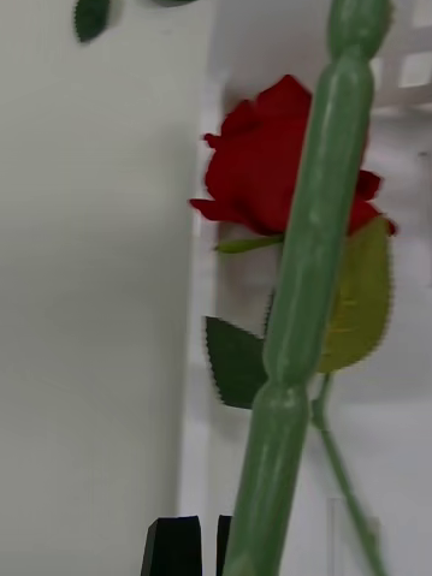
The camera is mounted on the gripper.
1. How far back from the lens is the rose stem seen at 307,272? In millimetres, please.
Maybe 64 millimetres.
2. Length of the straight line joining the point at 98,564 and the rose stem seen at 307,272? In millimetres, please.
I get 249 millimetres.
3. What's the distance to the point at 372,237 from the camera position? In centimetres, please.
Looks like 19.7 centimetres.
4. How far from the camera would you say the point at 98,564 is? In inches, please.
Approximately 9.7 inches.
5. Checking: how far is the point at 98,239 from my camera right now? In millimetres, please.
Depth: 293 millimetres.
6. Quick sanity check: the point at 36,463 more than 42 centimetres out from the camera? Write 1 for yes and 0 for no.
0
